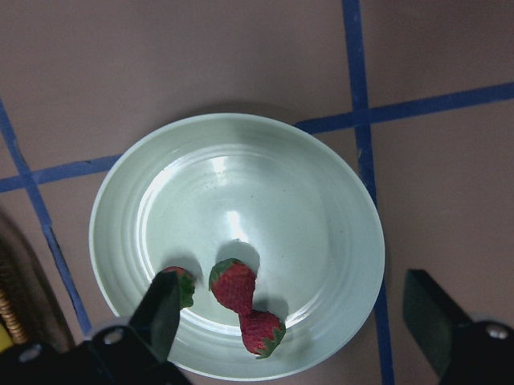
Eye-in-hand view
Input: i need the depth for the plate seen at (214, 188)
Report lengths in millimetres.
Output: 256 mm
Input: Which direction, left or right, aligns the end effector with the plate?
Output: left
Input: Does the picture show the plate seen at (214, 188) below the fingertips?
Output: no
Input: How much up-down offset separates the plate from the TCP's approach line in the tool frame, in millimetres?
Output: up by 20 mm
